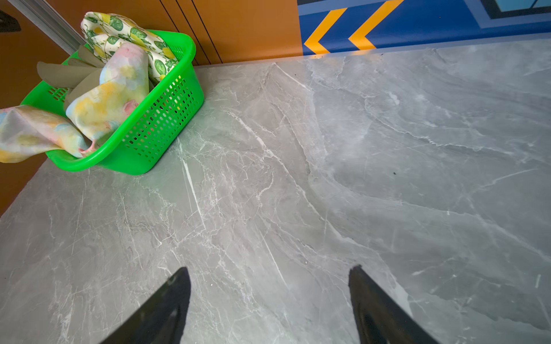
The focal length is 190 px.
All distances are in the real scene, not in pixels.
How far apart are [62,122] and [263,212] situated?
1.004ft

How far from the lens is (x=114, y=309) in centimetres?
24.8

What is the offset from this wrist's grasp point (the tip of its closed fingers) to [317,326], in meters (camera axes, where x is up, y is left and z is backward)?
(-0.094, -0.048, -0.092)

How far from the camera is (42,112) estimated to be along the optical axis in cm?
27.5

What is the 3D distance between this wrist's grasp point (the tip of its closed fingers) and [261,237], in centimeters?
14.8

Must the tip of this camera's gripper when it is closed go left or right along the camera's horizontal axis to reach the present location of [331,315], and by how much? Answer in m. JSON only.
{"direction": "right", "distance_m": 0.062}

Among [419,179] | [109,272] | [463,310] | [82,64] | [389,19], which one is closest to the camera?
[463,310]

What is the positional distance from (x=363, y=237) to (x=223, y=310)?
0.17 meters

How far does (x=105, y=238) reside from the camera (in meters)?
0.30

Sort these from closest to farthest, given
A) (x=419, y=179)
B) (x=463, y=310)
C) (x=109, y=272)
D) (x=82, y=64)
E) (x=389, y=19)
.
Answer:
(x=463, y=310) < (x=419, y=179) < (x=109, y=272) < (x=389, y=19) < (x=82, y=64)

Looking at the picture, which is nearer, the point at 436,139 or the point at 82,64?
the point at 436,139

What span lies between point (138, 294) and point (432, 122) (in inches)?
16.92

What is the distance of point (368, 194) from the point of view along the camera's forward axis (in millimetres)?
228

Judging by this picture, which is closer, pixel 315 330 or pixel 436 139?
pixel 315 330

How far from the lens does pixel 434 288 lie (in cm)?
17.6

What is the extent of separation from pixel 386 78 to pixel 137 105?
15.01 inches

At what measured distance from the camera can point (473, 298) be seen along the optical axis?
0.17 m

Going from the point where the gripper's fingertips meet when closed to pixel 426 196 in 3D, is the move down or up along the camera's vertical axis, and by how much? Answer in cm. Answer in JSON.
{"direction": "up", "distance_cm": 2.0}

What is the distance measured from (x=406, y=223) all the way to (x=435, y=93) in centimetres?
18.2

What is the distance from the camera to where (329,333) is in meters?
0.18

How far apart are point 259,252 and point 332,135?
17.8 centimetres

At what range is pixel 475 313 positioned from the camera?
0.16m

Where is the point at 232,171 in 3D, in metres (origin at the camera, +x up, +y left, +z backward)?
(-0.008, 0.055, -0.296)

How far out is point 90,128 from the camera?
0.26 metres

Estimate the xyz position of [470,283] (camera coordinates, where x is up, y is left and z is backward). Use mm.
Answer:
(-97, -179, -171)

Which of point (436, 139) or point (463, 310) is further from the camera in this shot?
point (436, 139)

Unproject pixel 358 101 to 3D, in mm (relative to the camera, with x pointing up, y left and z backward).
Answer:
(92, -135, -292)
